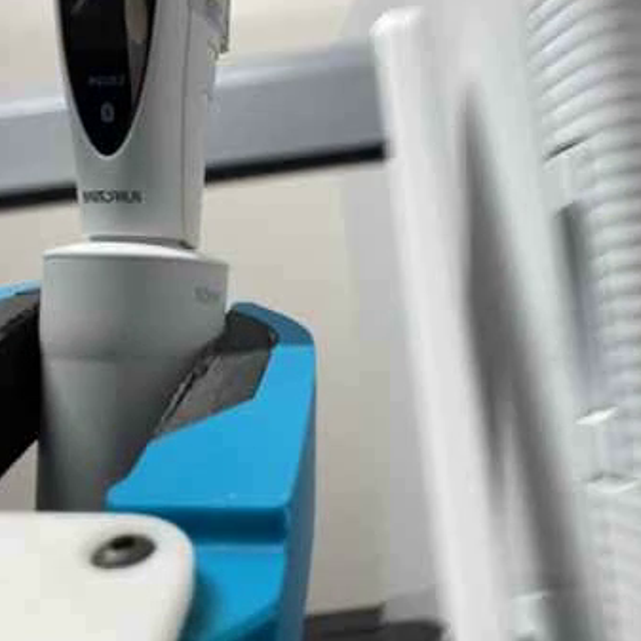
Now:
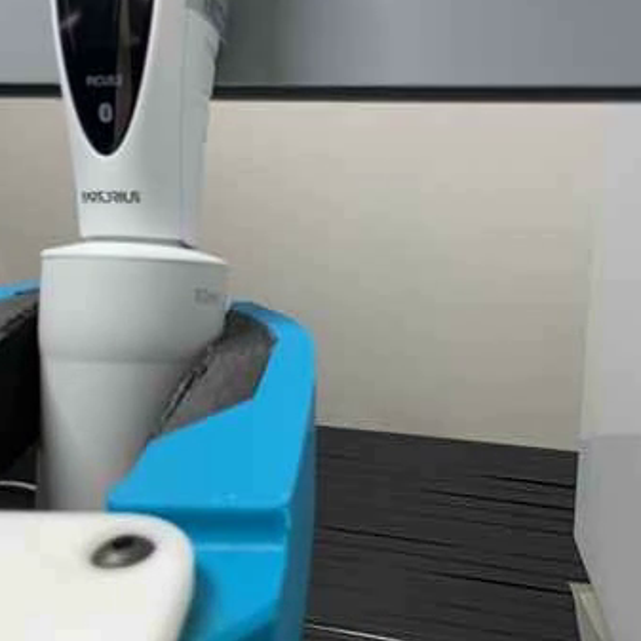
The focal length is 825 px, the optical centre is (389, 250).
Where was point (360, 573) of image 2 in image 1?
out of view
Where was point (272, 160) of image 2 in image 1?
hidden
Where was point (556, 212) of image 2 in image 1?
[349, 400]
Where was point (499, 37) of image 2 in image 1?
[251, 137]
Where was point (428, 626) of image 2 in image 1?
out of view
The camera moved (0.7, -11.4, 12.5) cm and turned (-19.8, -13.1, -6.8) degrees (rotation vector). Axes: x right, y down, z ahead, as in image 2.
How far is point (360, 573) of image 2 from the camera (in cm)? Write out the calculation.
In image 1: out of view, so can't triangulate
Depth ≈ 55.3 cm
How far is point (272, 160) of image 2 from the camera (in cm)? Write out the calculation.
In image 1: hidden, so can't triangulate
Depth ≈ 90.6 cm
